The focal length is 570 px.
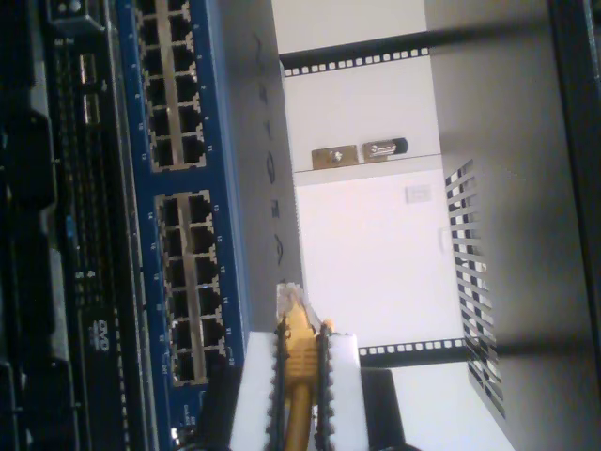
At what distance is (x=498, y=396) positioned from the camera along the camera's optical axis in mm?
493

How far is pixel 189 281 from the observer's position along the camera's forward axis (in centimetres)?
26.1

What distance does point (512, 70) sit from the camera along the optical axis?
13.14 inches

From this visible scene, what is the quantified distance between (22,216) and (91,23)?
0.091 m

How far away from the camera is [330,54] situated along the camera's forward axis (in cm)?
93.8

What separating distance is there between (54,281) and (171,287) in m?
0.050

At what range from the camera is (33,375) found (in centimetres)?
25.5

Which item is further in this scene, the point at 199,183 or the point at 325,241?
the point at 325,241

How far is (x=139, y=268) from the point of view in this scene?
261mm

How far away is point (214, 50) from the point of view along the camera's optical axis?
0.264 meters

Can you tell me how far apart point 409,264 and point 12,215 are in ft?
4.524

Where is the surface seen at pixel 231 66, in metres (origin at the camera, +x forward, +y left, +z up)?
(0.295, 0.039, 0.081)

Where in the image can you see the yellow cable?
[298, 361]

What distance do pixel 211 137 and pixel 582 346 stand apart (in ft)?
0.645

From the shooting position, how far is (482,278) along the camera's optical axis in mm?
501

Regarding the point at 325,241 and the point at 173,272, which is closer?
the point at 173,272

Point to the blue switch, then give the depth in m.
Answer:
(221, 141), 0.263 m

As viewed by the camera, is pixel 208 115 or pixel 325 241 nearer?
pixel 208 115

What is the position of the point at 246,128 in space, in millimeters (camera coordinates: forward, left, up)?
(311, 33, 52)
